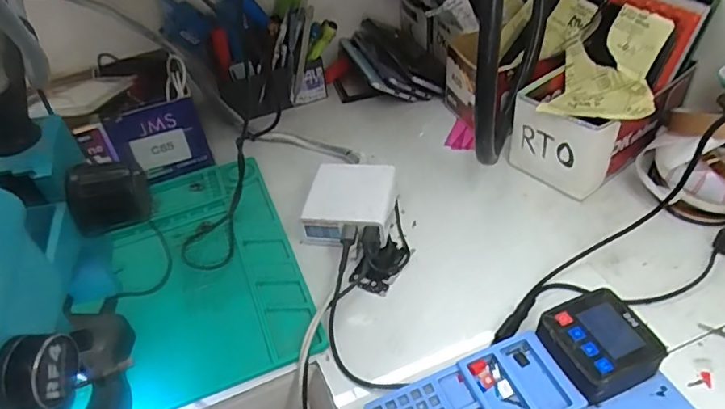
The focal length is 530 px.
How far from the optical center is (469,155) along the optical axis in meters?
0.631

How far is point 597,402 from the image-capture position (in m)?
0.390

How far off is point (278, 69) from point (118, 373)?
0.459 metres

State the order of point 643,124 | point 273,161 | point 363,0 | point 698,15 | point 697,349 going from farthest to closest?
1. point 363,0
2. point 273,161
3. point 643,124
4. point 698,15
5. point 697,349

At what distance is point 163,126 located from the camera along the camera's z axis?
0.596 meters

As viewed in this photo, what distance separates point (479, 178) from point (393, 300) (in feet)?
0.618

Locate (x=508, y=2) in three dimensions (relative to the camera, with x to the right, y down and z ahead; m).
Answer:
(0.177, -0.244, 0.645)

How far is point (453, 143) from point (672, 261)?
268 mm

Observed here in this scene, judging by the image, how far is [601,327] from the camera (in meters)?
0.405

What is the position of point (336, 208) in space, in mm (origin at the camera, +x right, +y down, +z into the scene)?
(-26, 4, 525)

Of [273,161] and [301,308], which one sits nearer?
[301,308]

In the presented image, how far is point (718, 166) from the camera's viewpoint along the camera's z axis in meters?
0.498

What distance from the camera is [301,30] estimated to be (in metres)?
0.675

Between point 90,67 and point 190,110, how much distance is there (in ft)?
0.641

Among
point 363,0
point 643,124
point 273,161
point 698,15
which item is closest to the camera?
point 698,15

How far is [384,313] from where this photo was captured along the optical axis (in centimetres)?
48.4

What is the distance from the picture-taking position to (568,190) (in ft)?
1.833

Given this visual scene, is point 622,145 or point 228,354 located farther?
point 622,145

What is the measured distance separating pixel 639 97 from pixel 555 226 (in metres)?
0.147

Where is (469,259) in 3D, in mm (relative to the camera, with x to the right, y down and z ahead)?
(102, 52, 510)

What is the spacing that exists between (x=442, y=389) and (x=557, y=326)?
10.1cm

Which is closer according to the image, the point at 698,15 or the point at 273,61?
the point at 698,15

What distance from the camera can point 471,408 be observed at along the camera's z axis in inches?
15.48
